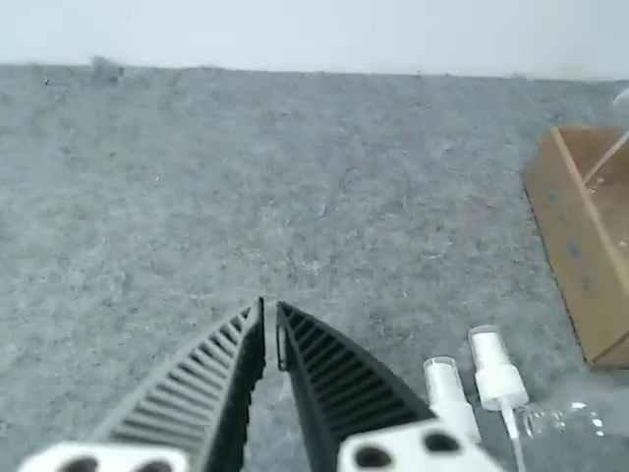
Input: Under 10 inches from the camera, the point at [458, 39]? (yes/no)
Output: No.
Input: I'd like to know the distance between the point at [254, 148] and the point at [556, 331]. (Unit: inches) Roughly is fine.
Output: 9 inches.
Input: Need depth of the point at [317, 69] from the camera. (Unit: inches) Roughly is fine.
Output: 16 inches.
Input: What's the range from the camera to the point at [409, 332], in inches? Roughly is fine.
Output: 10 inches.
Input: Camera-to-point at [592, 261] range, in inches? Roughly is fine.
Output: 9 inches.
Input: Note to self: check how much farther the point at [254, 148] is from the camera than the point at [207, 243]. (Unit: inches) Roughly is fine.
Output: 2 inches.
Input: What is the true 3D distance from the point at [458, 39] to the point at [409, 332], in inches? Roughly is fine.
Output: 11 inches.
